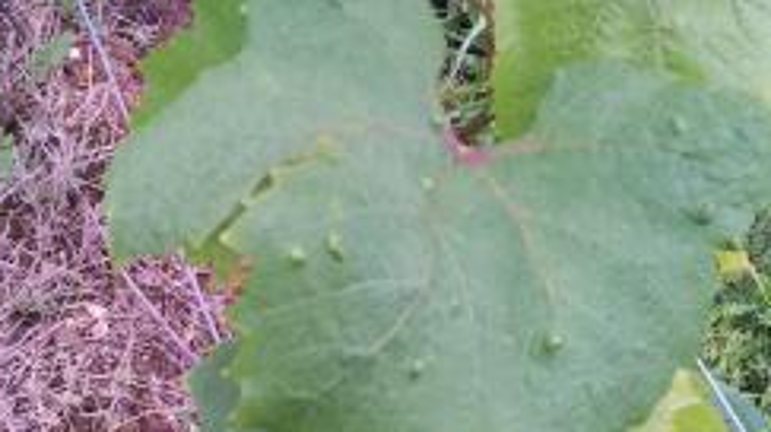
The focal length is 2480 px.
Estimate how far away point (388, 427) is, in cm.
48.4
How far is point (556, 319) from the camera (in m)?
0.489
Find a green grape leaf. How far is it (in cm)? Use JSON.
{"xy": [496, 281], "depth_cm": 49.0}
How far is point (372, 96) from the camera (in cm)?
50.1
